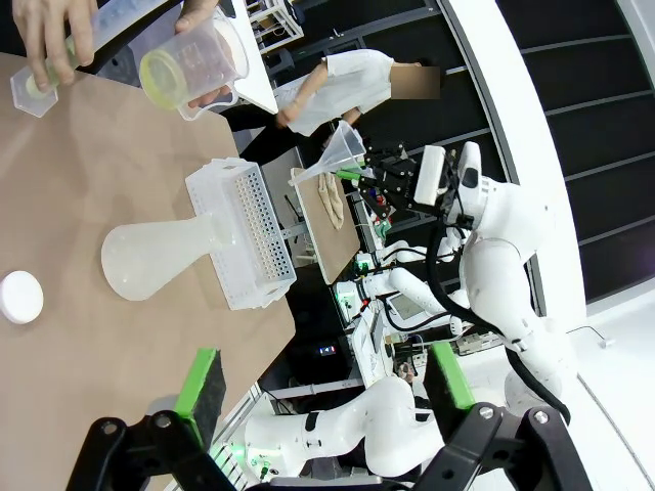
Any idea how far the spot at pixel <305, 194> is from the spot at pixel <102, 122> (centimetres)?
133.1 centimetres

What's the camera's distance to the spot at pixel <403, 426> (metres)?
0.668 metres

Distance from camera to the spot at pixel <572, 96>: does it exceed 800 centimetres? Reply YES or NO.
NO

